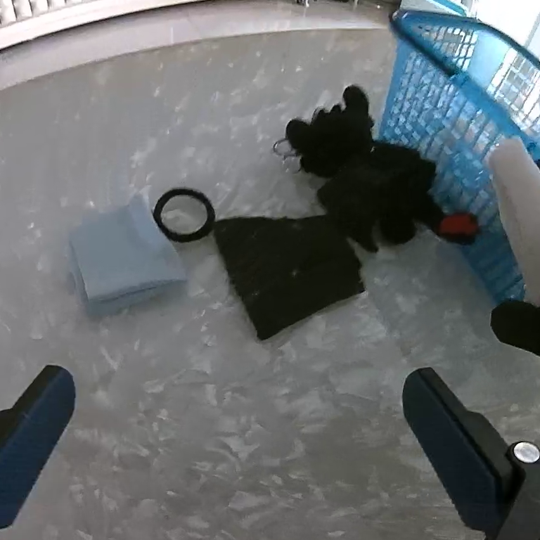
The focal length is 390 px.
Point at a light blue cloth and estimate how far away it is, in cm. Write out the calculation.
Position in the image: (126, 262)
Endpoints: (75, 282), (165, 237)
Span in pixels = √((165 - 75)² + (282 - 237)²) = 101 px
Physical span ≈ 7.0 cm
Distance from the camera = focal length · physical span / span in pixels = 390 · 7.0 / 101 = 27.0 cm
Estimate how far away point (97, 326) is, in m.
0.233
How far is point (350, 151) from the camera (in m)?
0.274
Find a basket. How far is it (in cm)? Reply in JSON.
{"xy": [464, 91], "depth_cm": 19.9}
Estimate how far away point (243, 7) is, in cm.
136.6
